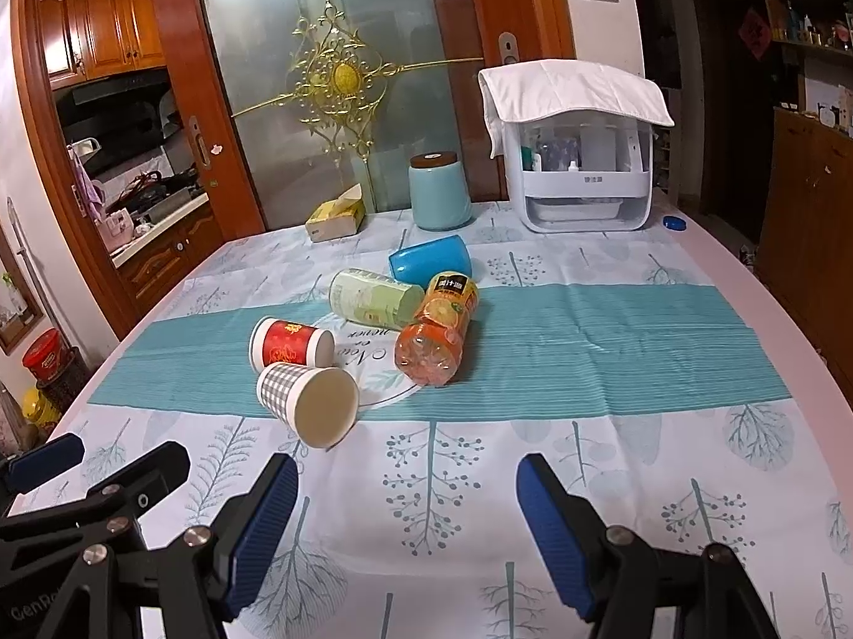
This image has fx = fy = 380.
> Drawing a vertical line through the blue cup located at (414,265), how many of the red paper cup located at (275,340) and the blue cup located at (414,265) lie strictly to its right in the picture: none or one?
none
> If the blue cup located at (414,265) and the red paper cup located at (275,340) were accidentally swapped, on which side of the red paper cup located at (275,340) would the blue cup located at (414,265) then be, left or right?
left
